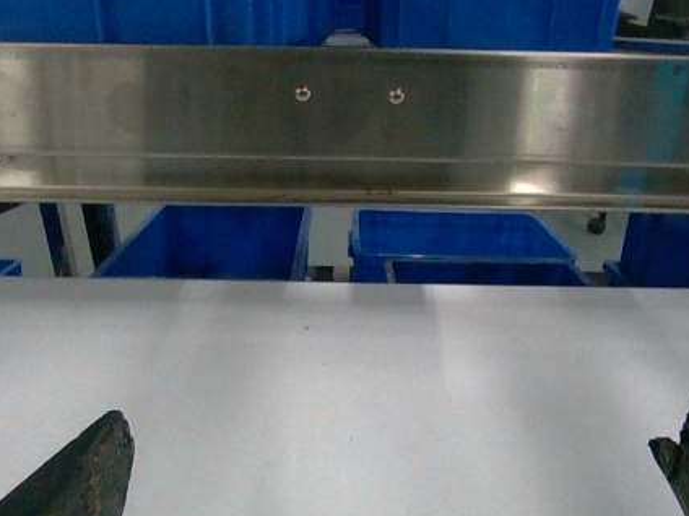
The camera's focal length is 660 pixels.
1. Point (x=244, y=43) is how far from the camera, in millimetres? Roughly is fine.
412
2. From this vantage point, how far off is point (x=439, y=0), in millimetres? Roughly is fine.
865
3. How far is point (x=377, y=189) from where the picture was taken, in millimetres? Roughly is fine.
440
